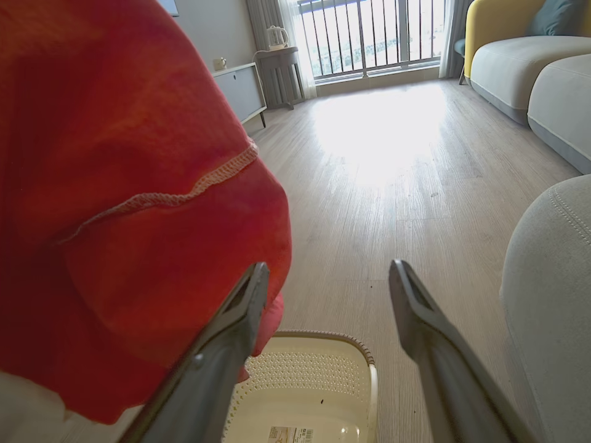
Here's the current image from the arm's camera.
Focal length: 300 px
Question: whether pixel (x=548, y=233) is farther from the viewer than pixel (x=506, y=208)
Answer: No

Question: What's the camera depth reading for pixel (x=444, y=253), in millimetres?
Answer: ~818 mm

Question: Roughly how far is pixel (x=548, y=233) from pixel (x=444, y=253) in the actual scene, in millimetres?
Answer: ~471 mm

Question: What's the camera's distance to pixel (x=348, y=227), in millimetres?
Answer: ~1040 mm

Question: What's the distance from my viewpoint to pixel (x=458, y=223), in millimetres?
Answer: ~915 mm

